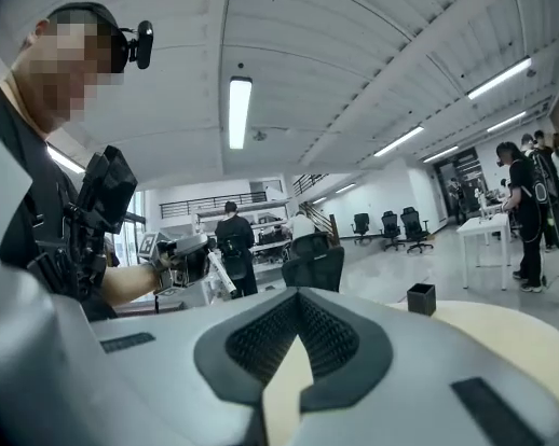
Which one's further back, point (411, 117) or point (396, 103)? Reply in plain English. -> Between point (411, 117) and point (396, 103), the more distant from the lens is point (411, 117).
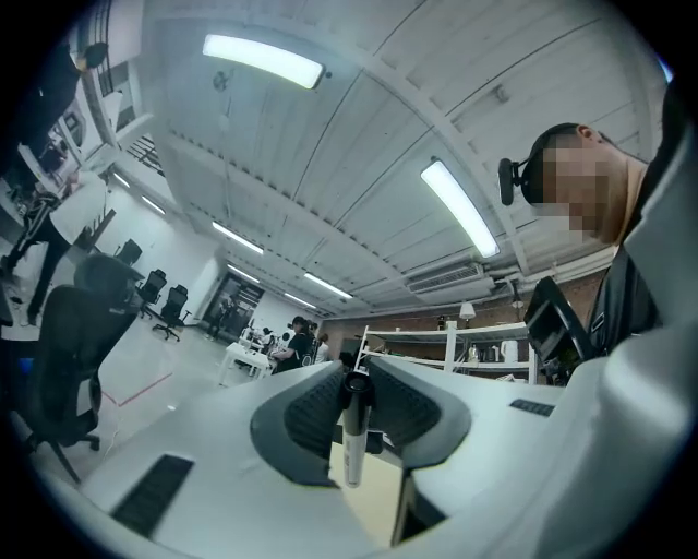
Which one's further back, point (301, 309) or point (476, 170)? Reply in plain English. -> Between point (301, 309) and point (476, 170), the more distant from the lens is point (301, 309).
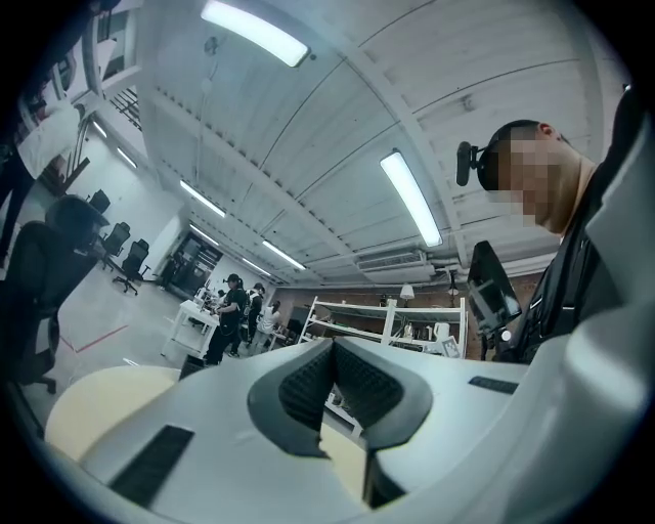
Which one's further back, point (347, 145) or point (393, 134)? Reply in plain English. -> Between point (347, 145) and point (393, 134), the more distant from the lens is point (347, 145).
